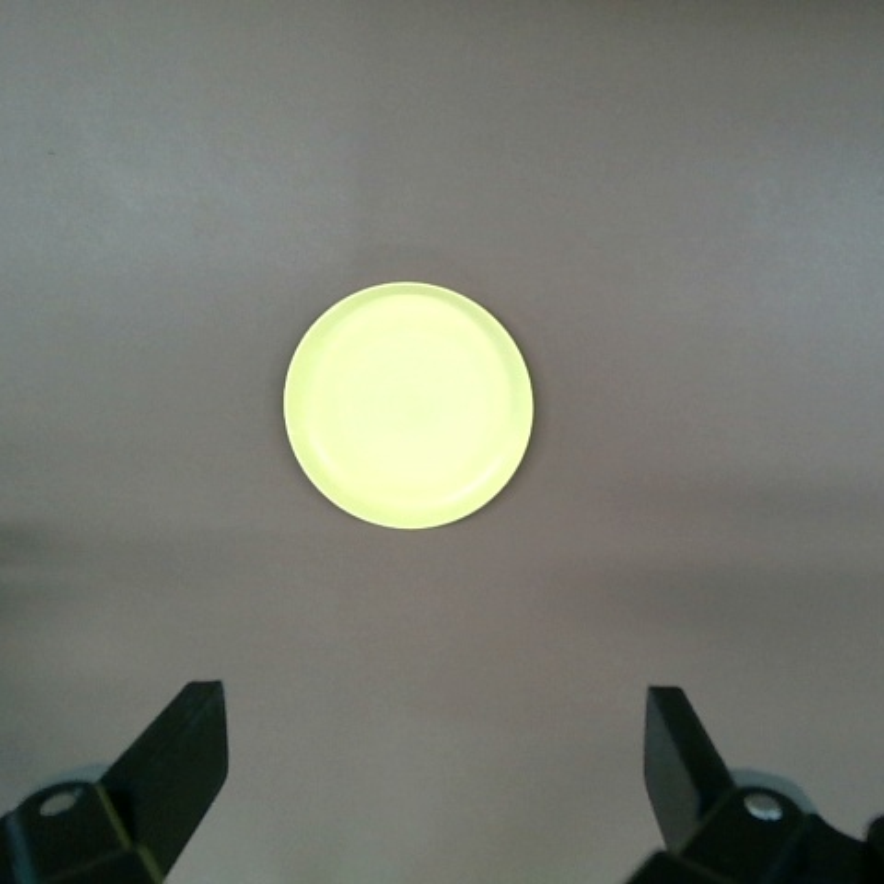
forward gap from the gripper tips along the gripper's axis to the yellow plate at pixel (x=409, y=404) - 38.7 cm
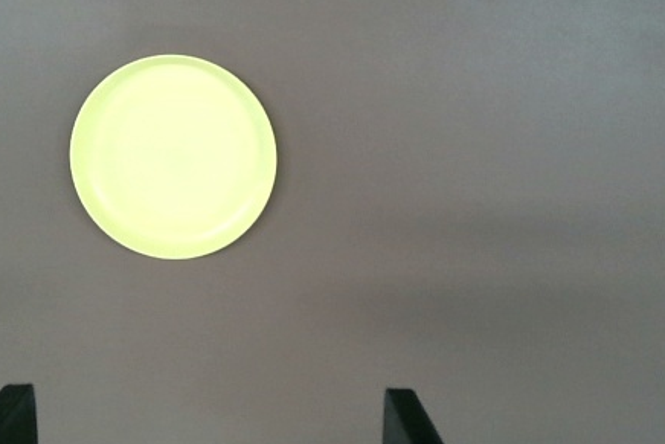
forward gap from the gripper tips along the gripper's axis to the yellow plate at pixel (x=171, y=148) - 38.6 cm
